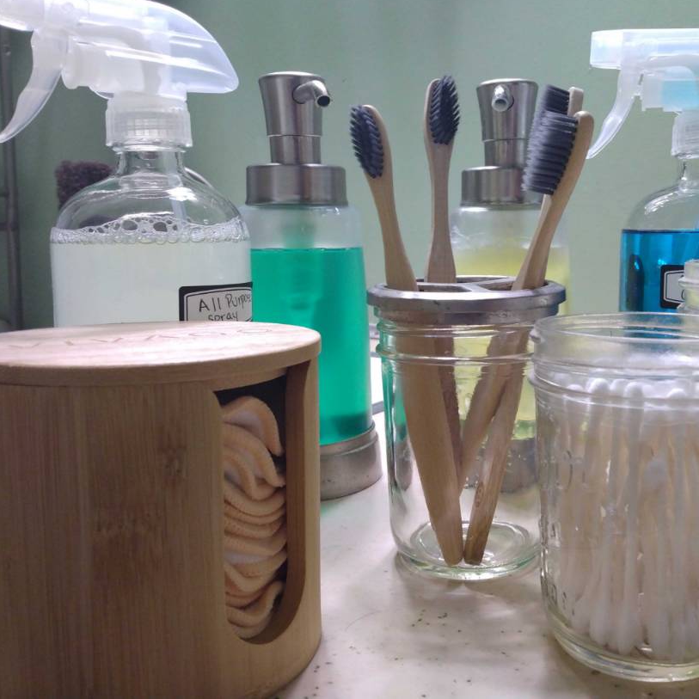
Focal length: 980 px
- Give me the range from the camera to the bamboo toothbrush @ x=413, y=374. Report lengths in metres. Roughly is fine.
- 0.35 metres
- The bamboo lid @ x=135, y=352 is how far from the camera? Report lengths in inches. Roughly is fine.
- 11 inches
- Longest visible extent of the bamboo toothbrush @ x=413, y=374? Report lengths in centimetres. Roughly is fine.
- 17 centimetres
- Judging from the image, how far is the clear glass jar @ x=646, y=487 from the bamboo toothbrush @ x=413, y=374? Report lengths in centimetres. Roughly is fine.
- 10 centimetres
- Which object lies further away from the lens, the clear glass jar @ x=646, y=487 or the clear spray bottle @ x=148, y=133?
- the clear spray bottle
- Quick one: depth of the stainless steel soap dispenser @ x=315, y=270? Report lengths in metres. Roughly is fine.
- 0.44 metres
